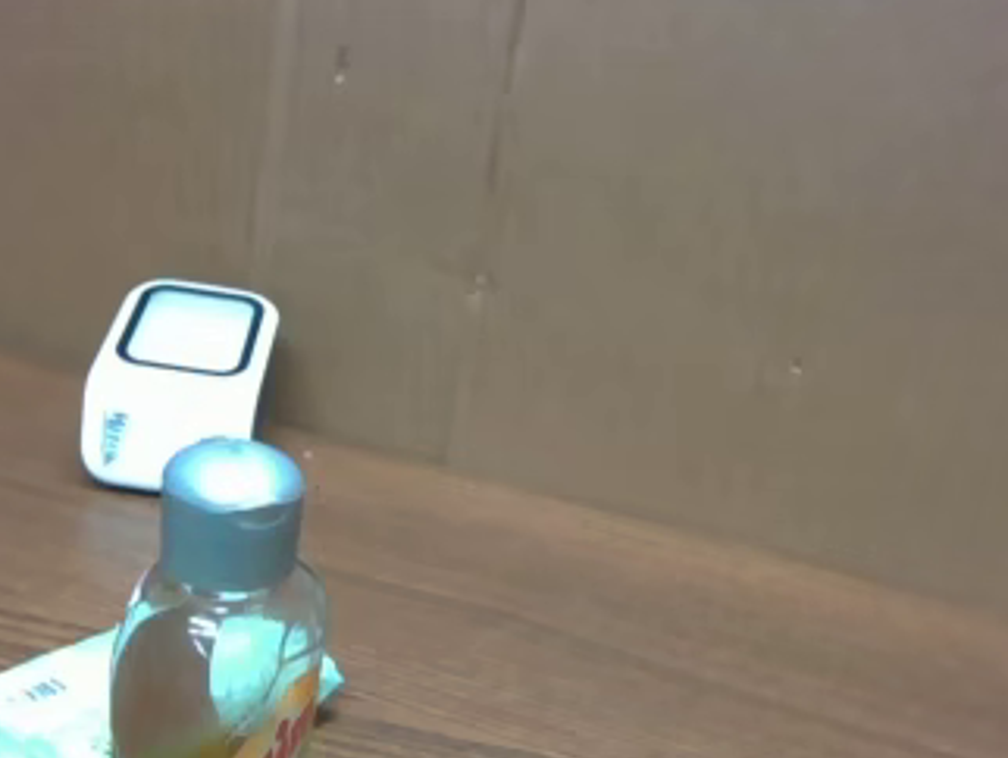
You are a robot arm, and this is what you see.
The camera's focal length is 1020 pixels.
Prompt: 170 mm of clearance, enough for the white barcode scanner? Return a boolean.
Response: true

Prompt: Kindly provide the distance between the white barcode scanner near x=180, y=368 and the bottle near x=220, y=631. Use millimeters. Reply in plain English.
Response: Somewhere around 354 mm.

Prompt: camera to the white barcode scanner distance pls
Use millimeters. Reply in plain English.
Response: The camera is 548 mm from the white barcode scanner.

